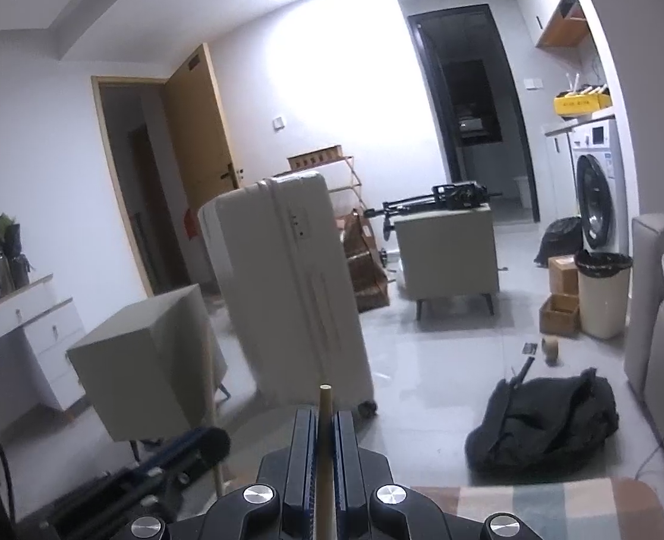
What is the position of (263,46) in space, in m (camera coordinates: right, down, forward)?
(-0.547, -1.883, 2.602)

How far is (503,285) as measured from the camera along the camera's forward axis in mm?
1832

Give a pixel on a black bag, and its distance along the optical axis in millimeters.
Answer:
[547, 419], 722 millimeters

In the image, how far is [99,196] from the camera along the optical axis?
7.122ft

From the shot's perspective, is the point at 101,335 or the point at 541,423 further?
the point at 101,335

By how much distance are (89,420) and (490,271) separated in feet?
6.56

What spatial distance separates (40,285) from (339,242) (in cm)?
148.7

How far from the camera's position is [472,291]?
1.54 m

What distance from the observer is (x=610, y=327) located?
106.5 centimetres

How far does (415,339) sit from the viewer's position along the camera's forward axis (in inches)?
59.49

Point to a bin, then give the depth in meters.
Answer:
[604, 294], 1.041 meters

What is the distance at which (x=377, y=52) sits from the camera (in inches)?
94.39

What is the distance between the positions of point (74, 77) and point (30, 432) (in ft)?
7.92

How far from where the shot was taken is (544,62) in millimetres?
2388

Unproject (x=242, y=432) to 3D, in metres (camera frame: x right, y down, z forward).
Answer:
(-0.225, 0.400, 0.834)

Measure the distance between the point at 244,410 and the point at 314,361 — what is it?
0.50 m

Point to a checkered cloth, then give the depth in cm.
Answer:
(553, 514), 27.2 cm

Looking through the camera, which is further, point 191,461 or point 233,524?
point 191,461

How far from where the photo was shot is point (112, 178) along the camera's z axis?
7.534 ft

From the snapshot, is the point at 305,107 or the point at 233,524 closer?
the point at 233,524
